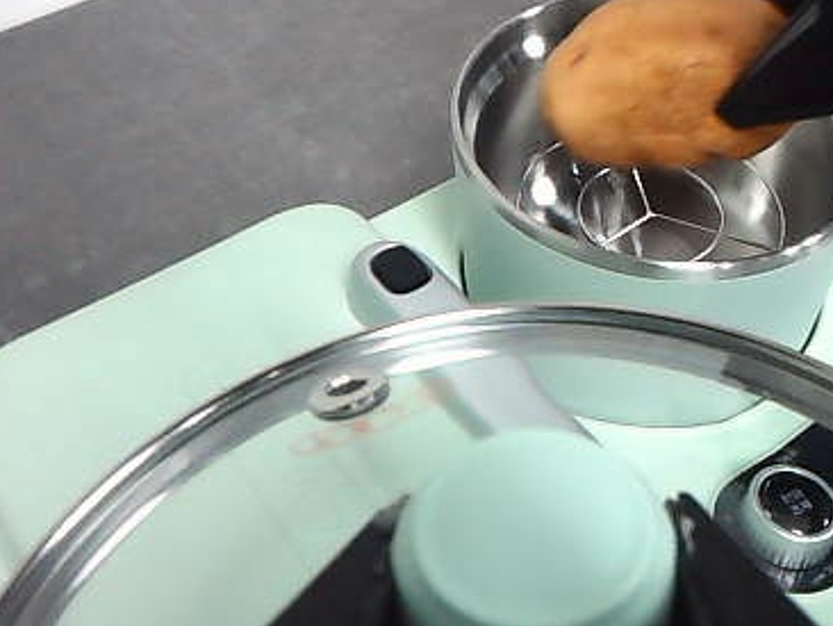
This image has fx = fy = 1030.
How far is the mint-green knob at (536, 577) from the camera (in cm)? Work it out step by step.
Actual size: about 2.7 cm
Opposite edges: (394, 562), (670, 592)
Size in the image = sqrt((670 - 394)^2 + (592 - 562)^2) = 278 px
Depth = focal length * actual size / size in the image = 1030 * 2.7 / 278 = 10.0 cm
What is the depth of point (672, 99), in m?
0.363
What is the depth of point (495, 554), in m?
0.103
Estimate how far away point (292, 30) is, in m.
0.635
